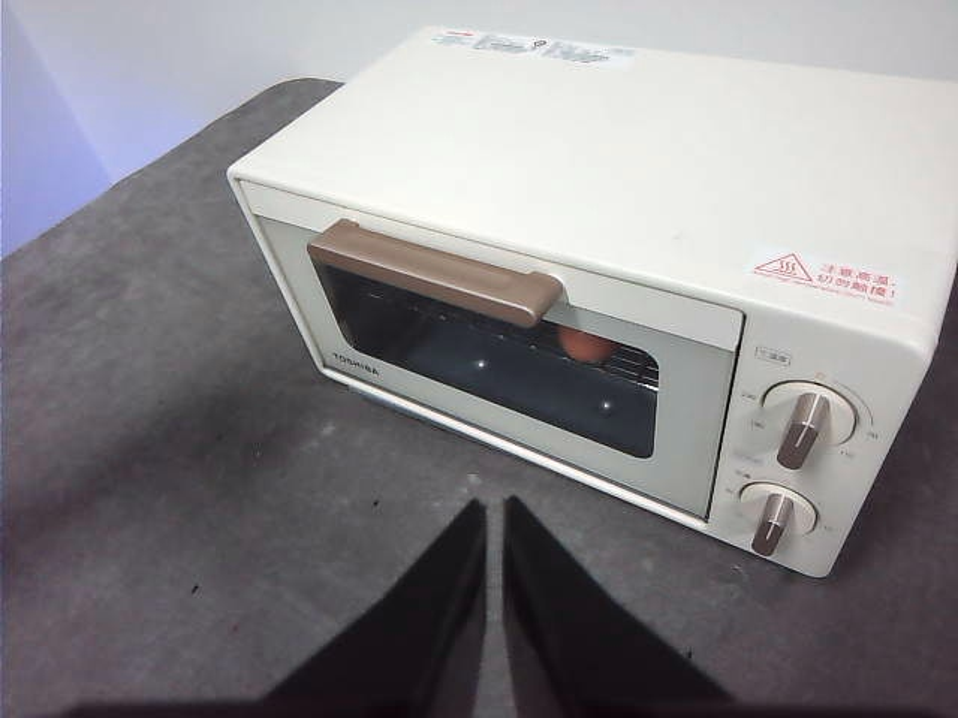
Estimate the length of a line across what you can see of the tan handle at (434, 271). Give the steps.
Real span ≈ 2.5 cm
Edge pixels: (428, 297), (440, 250)
Span in the image = √((440 - 428)² + (297 - 250)²) = 49 px
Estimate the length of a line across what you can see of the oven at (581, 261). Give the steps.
Real span ≈ 26.9 cm
Edge pixels: (504, 449), (667, 54)
Span in the image = √((667 - 504)² + (449 - 54)²) = 427 px
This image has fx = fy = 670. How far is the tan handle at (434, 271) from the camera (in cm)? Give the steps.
Distance = focal length × real span / span in the image = 670 × 2.5 / 49 = 34.2 cm
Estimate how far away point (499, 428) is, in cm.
44.4
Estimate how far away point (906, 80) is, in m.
0.365
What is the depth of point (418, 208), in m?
0.339
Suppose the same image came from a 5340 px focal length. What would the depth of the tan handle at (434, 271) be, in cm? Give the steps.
Distance = focal length × real span / span in the image = 5340 × 2.5 / 49 = 272.4 cm
